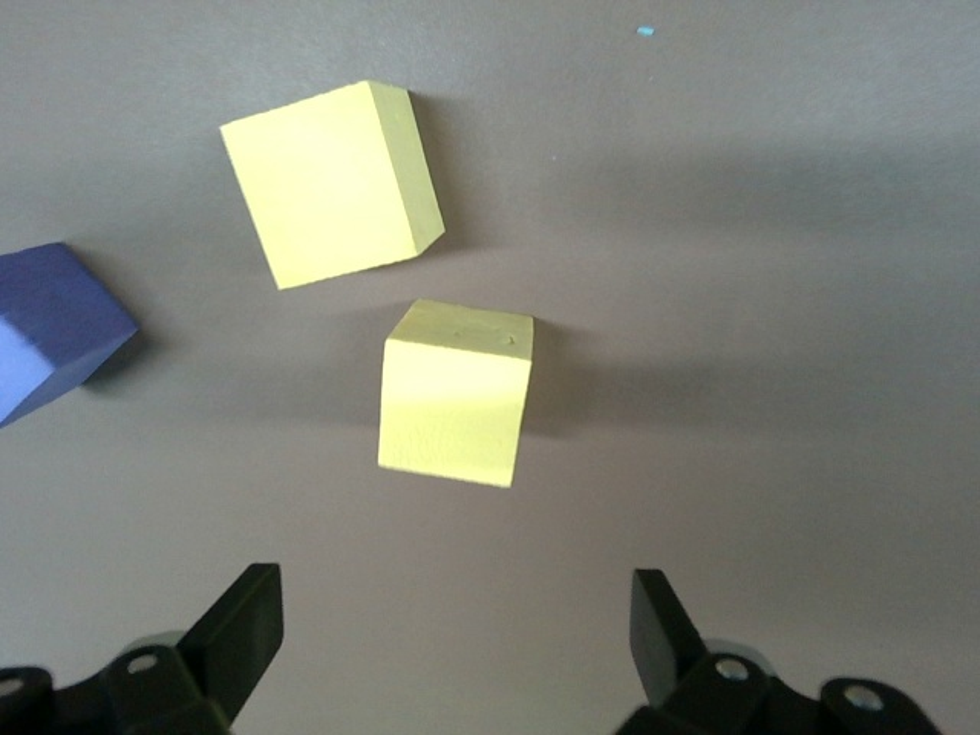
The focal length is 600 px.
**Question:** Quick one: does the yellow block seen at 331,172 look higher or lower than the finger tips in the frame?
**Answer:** higher

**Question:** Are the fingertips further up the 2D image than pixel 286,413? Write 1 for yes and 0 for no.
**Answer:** 0

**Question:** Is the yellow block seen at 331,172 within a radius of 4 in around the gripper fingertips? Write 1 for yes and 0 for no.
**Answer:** 0

